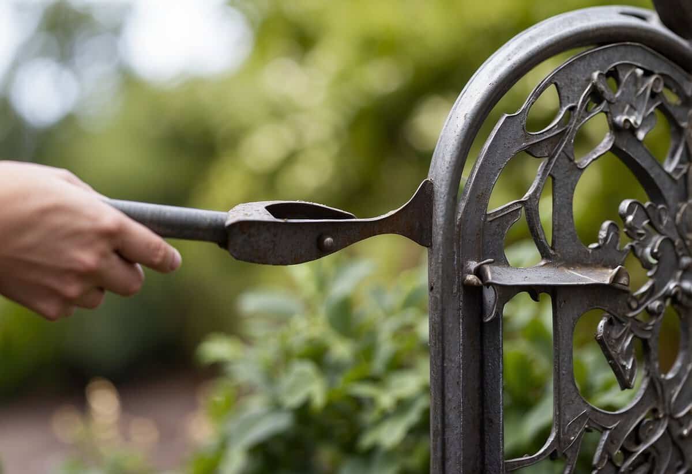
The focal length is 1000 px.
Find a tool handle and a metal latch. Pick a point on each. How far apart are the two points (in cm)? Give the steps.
Tool handle: at (176, 221), depth ≈ 92.4 cm
Metal latch: at (284, 227), depth ≈ 94.9 cm
Gap in the image plane ≈ 9.9 cm
Depth gap = 94.9 - 92.4 = 2.5 cm
Distance = √(gap in the image plane² + depth gap²) = √(9.9² + 2.5²) = 10.2 cm
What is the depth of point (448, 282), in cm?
100.0
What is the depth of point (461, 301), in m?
1.006
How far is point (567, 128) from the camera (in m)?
1.063
